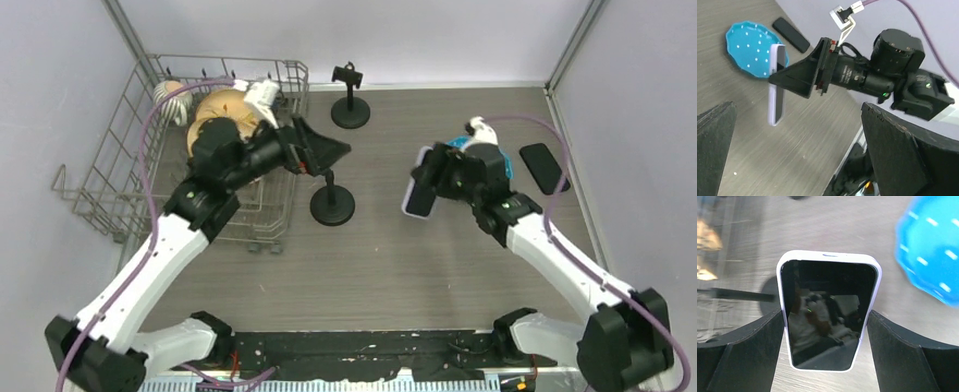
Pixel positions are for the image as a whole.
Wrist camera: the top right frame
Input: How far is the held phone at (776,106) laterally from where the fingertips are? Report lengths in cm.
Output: Left by 4.4 cm.
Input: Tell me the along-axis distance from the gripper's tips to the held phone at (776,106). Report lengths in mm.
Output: Approx. 129 mm.
